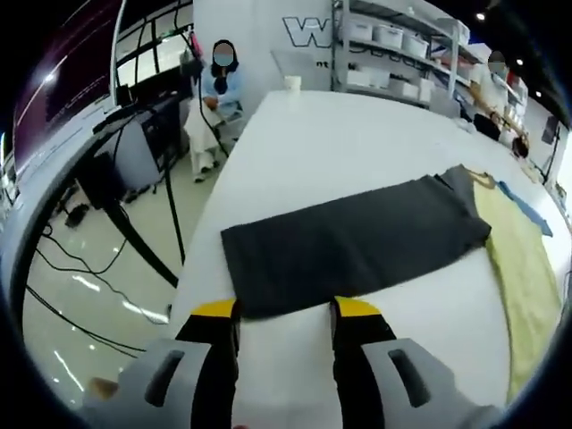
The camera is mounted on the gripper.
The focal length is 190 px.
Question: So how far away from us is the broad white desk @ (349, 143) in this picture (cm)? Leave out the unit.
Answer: 31.1

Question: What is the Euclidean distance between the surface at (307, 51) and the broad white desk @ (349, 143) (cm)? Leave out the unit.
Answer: 236.2

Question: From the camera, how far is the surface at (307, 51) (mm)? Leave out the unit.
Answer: 1712

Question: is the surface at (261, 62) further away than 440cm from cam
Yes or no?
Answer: No.

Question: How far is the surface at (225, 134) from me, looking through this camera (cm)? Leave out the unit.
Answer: 178.9

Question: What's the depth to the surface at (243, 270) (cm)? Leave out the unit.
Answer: 14.4

